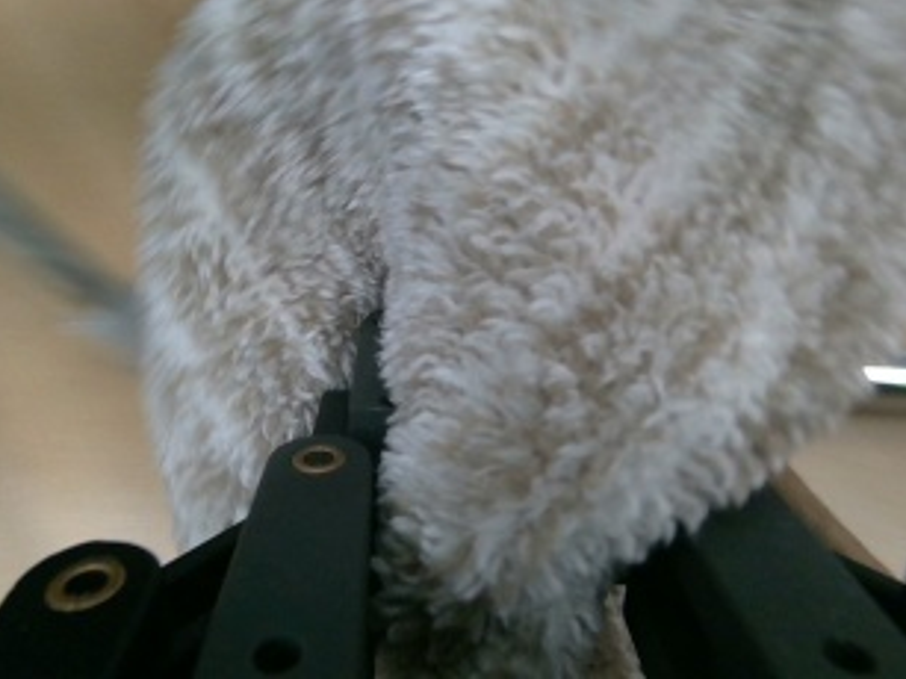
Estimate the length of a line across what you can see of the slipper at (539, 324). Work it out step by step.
Real size ≈ 10.8 cm
Edges: (149, 324), (904, 324)
Size in pixels = 904 − 149 = 755 px
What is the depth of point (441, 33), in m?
0.088
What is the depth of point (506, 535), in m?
0.069
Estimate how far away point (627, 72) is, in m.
0.078
